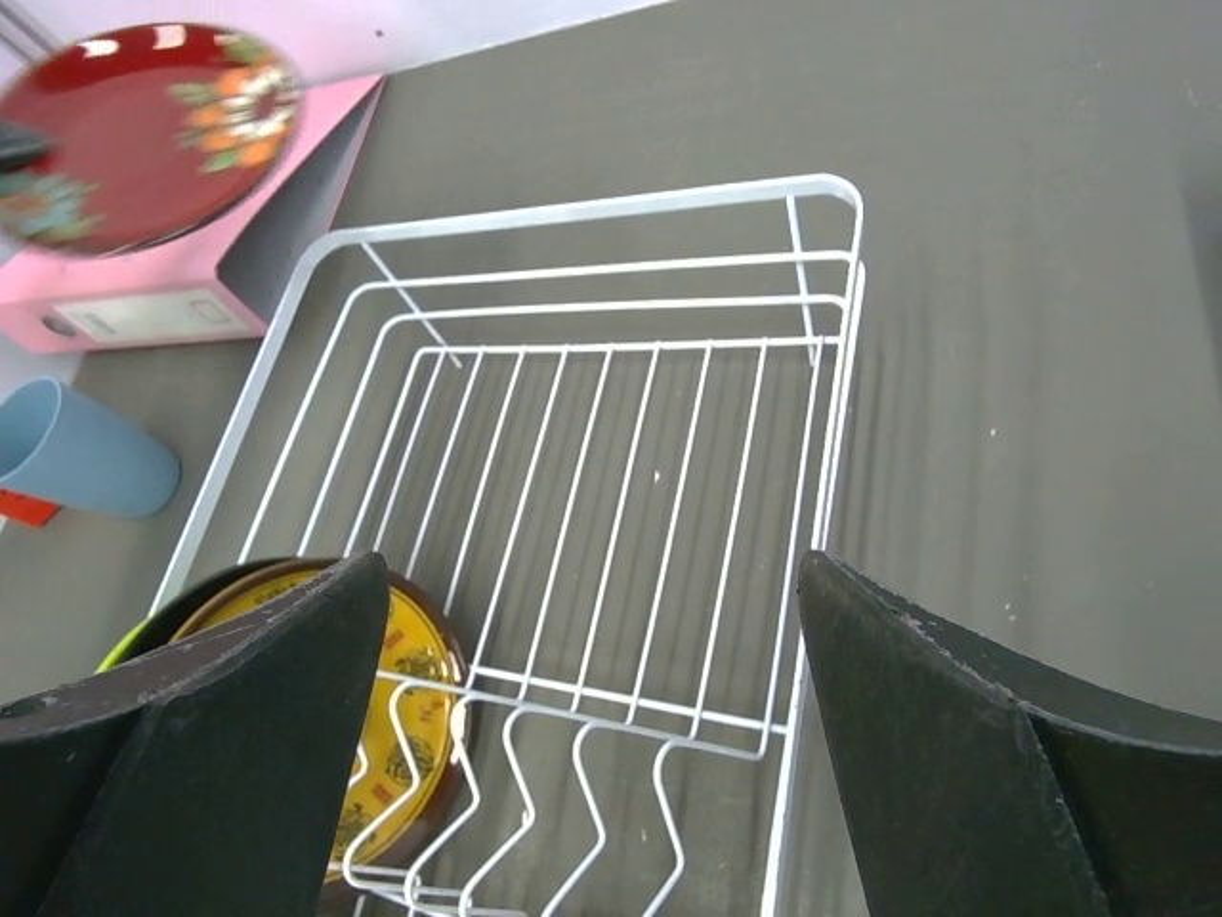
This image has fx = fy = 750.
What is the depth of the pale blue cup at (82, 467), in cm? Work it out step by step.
Real size ≈ 7.3 cm
Opposite edges: (71, 506), (100, 405)
Size in the image = √((100 − 71)² + (506 − 405)²) = 105 px
Depth = focal length × real size ÷ size in the image = 750 × 7.3 ÷ 105 = 52.1 cm
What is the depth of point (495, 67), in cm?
63.1
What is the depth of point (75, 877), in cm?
6.3
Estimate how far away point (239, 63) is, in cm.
38.8
